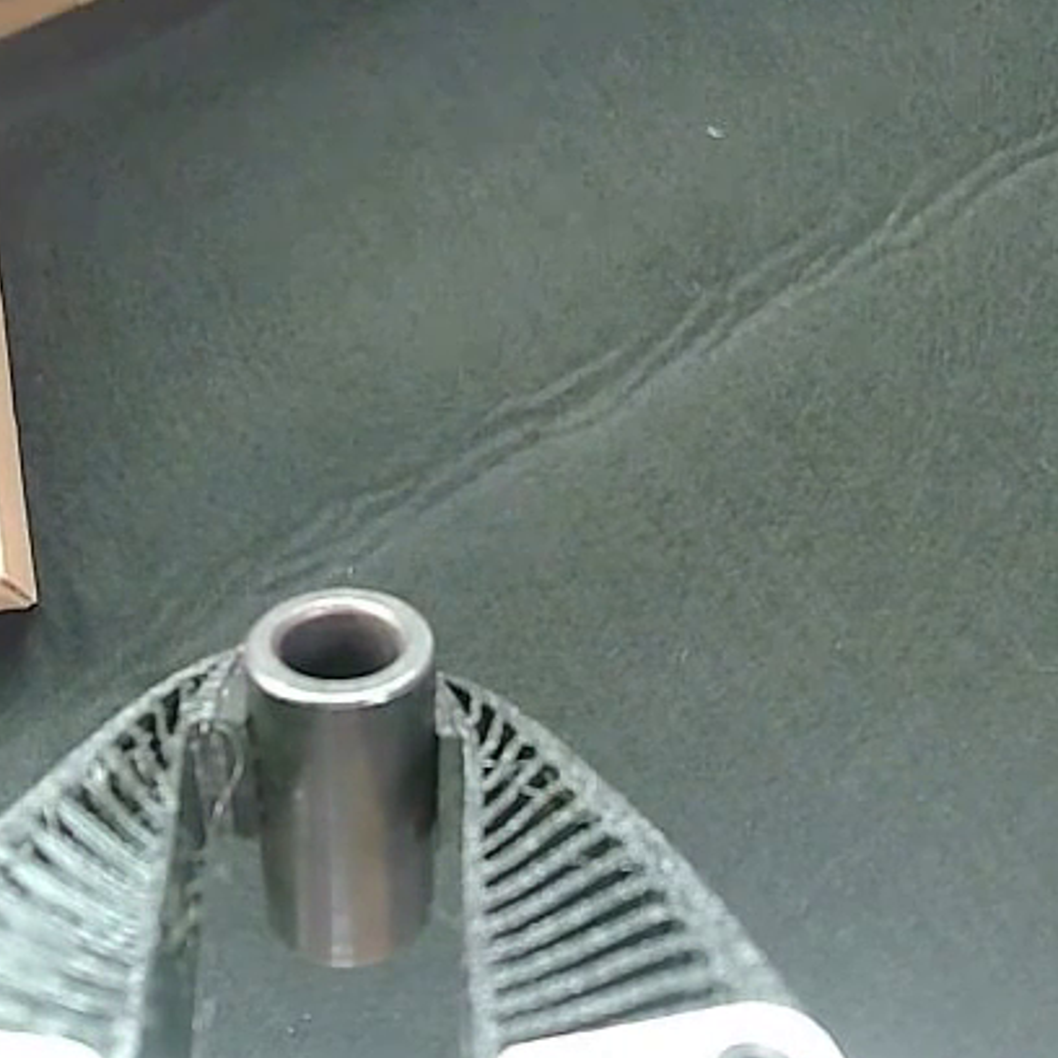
### distance from camera to the dark sleeve near x=343, y=802?
(A) 0.054m (B) 0.118m
B

### How wide is the dark sleeve near x=343, y=802, for grasping purposes?
(A) 0.022m (B) 0.036m
A

### The dark sleeve near x=343, y=802 — real length?
(A) 0.041m (B) 0.019m
A

